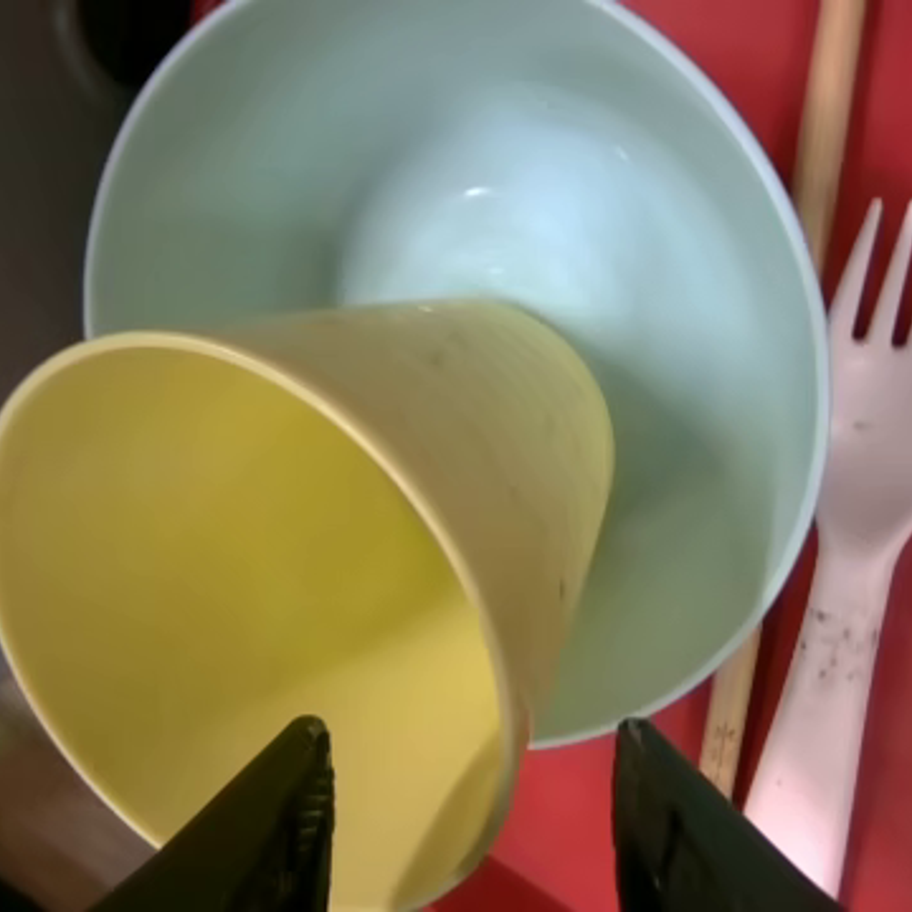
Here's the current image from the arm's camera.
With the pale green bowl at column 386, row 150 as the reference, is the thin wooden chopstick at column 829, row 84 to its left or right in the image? right
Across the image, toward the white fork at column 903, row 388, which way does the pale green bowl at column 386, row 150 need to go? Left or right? right
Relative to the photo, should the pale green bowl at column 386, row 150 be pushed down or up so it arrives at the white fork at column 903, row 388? down
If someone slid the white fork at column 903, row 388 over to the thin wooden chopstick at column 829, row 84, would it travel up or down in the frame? up
